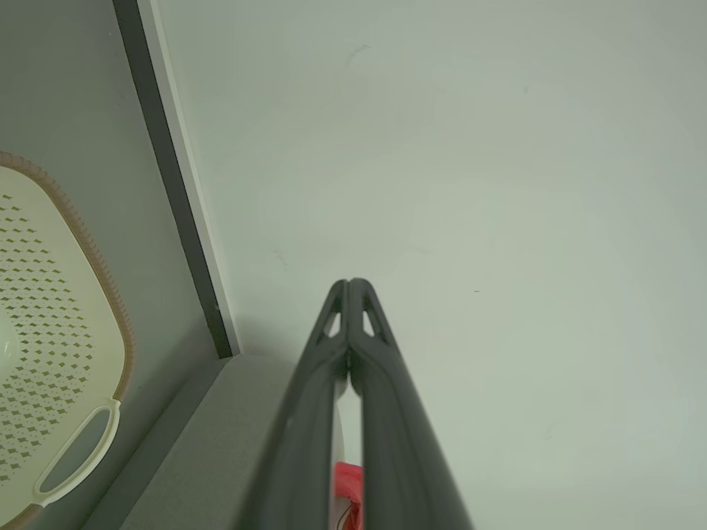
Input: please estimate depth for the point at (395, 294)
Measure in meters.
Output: ~0.498 m
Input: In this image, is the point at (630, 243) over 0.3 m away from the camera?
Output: yes
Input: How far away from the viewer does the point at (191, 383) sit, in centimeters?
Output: ~58.8 cm
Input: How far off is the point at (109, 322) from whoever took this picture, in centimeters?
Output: ~31.8 cm
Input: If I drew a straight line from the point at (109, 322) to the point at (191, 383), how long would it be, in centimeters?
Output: ~31.2 cm
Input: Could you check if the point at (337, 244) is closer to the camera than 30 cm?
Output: no
